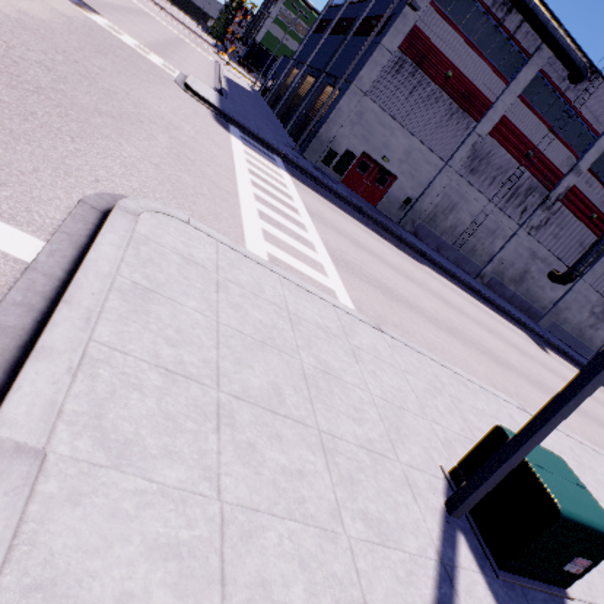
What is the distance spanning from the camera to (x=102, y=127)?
32.2 ft

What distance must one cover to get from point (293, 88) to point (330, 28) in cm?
566

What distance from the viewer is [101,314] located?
4548mm

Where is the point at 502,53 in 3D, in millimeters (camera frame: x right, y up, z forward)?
(11940, 14814, 26261)

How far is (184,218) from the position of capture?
7727mm

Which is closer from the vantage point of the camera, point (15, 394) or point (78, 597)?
point (78, 597)

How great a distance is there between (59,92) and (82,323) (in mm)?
7851

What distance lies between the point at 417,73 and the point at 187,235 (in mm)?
23984

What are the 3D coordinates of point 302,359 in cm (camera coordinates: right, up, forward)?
(3, -75, 632)

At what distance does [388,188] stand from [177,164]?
68.3 feet

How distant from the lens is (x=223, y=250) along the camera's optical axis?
7.73 meters

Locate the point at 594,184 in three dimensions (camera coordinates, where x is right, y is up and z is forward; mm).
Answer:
(20932, 8450, 31524)

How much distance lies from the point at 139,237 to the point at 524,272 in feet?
112

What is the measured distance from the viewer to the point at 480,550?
17.2 ft

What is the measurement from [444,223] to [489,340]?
49.5ft

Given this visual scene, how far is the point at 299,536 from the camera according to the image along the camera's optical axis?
12.6ft

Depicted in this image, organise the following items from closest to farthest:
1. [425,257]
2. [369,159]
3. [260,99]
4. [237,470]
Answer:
[237,470] < [425,257] < [369,159] < [260,99]

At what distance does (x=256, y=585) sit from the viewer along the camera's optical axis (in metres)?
3.26

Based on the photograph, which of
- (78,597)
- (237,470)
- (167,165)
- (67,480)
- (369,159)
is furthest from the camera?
(369,159)

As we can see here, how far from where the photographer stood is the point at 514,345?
21.4 metres

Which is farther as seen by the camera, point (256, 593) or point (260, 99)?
point (260, 99)

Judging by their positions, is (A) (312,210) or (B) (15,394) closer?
(B) (15,394)

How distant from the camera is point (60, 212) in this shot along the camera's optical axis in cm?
612
